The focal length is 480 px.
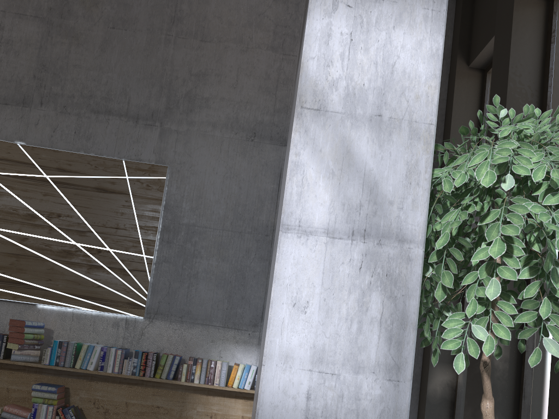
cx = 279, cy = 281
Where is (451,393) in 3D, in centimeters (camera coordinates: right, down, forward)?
(163, 106, 453)

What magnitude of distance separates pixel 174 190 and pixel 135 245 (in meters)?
0.67

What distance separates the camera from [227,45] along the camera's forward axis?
4.94 metres

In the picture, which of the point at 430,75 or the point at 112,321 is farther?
the point at 112,321

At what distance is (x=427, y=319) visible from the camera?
154 cm

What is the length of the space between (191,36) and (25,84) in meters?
1.72

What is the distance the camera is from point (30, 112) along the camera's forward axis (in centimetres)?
475

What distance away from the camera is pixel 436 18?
1400mm

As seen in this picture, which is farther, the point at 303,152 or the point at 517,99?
the point at 517,99

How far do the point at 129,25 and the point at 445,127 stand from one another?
3.42 metres

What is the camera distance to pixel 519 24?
12.4 feet

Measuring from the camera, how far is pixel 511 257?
128 centimetres

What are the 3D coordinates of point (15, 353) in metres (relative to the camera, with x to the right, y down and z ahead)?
(-2.31, 0.63, 4.19)

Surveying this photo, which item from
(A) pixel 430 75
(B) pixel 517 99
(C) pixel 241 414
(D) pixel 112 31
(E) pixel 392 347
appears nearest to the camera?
(E) pixel 392 347

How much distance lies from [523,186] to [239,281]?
134 inches

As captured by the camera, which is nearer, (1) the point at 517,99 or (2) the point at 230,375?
(1) the point at 517,99

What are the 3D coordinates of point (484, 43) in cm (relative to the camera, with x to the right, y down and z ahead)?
(196, -228, 457)

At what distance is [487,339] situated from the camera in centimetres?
131

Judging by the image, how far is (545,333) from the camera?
6.11 feet

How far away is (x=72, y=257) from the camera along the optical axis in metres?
4.58

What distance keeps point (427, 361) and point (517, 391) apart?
1147 mm

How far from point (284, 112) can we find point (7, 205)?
2843 millimetres

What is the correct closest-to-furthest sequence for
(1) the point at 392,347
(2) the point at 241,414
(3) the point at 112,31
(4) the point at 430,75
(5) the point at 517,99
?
(1) the point at 392,347
(4) the point at 430,75
(5) the point at 517,99
(2) the point at 241,414
(3) the point at 112,31
